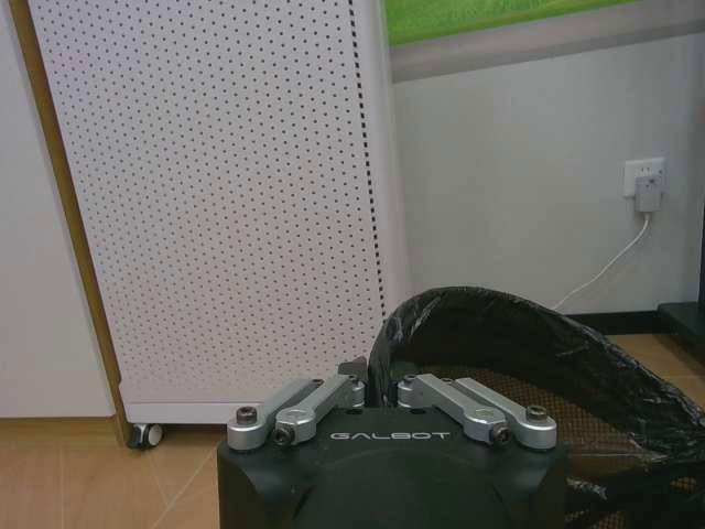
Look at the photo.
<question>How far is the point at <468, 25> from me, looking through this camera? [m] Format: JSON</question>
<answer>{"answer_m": 0.99}</answer>
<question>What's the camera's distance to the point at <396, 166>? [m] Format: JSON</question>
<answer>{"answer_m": 0.78}</answer>
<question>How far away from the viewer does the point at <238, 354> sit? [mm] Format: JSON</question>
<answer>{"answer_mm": 748}</answer>
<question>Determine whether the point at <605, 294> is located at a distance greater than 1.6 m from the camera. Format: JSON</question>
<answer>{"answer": false}</answer>
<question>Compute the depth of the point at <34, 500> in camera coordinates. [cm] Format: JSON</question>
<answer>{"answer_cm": 72}</answer>
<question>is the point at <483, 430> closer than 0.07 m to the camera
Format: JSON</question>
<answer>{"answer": false}</answer>
